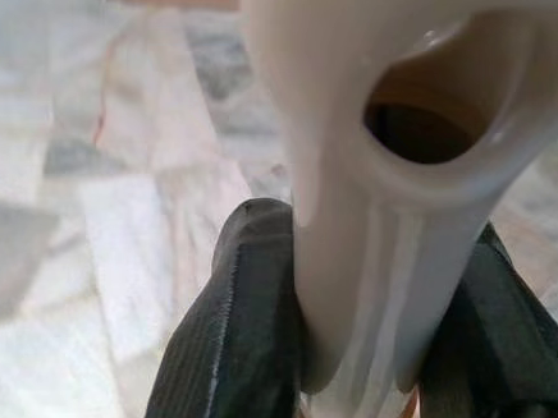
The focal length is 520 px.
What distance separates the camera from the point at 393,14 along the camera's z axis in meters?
0.056

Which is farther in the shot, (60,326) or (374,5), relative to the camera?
(60,326)

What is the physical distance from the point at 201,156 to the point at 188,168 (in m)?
0.040

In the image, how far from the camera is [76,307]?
837mm

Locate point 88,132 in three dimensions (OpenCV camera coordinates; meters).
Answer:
(-0.371, -0.152, 1.040)

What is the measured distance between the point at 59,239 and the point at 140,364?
26.4cm

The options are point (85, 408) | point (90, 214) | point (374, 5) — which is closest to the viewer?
point (374, 5)

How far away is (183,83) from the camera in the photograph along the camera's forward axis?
116.0 cm

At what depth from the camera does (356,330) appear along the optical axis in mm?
64

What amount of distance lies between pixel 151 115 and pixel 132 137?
72mm

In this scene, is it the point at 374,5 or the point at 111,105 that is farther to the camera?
the point at 111,105

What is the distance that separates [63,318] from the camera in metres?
0.824

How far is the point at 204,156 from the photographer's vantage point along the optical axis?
1044 millimetres

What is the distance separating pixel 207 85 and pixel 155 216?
0.374 meters

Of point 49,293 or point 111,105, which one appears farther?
point 111,105

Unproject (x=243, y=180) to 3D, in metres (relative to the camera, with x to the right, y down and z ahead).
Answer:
(-0.068, -0.056, 1.023)

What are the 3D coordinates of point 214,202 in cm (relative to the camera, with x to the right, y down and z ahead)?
(-11.9, -1.3, 98.2)

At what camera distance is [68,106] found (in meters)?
1.071

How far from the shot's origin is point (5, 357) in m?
0.780

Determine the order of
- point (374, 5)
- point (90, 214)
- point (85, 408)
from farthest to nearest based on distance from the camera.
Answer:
point (90, 214)
point (85, 408)
point (374, 5)

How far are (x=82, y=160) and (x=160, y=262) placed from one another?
0.267 metres

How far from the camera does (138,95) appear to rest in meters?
1.121
